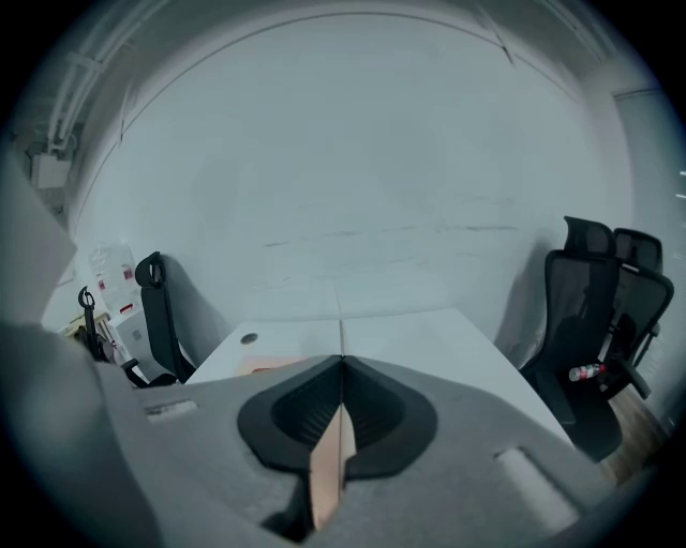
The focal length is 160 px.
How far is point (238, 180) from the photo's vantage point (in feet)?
1.522

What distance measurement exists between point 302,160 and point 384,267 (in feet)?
1.453

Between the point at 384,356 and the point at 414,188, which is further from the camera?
the point at 414,188

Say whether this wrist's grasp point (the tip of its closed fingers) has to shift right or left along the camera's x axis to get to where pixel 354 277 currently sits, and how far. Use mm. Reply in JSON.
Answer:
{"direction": "right", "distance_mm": 42}

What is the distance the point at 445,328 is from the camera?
1.534 ft

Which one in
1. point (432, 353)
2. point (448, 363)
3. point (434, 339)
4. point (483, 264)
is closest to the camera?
point (448, 363)

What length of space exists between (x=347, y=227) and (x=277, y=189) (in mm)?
267

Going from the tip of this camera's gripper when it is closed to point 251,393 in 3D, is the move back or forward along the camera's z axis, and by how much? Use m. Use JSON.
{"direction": "back", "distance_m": 0.053}

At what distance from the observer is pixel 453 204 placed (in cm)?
46.4

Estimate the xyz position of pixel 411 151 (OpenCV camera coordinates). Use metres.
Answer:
(0.213, -0.390, 0.422)

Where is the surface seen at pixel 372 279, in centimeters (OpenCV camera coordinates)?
(9.8, 2.3, 55.5)

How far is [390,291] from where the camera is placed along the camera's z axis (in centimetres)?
56.4

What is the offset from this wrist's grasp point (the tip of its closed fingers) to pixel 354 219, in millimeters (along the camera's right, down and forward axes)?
(39, -223, 392)

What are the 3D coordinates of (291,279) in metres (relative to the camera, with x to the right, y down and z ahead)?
(-0.192, 0.024, 0.568)

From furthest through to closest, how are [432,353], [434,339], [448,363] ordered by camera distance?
1. [434,339]
2. [432,353]
3. [448,363]

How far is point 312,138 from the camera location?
422 mm

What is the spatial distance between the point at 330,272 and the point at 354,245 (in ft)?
0.401

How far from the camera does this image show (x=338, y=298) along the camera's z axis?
0.580 metres

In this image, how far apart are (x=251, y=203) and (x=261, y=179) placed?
9.1 cm

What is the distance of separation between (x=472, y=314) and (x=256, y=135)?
1.082 m

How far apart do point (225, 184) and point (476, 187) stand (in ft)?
2.950

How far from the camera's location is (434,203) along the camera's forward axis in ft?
1.538

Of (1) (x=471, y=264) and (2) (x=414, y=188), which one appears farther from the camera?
(1) (x=471, y=264)

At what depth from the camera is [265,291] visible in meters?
0.587

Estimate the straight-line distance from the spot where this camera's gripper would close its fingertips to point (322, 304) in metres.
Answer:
0.494

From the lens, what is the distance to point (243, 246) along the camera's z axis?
537 millimetres
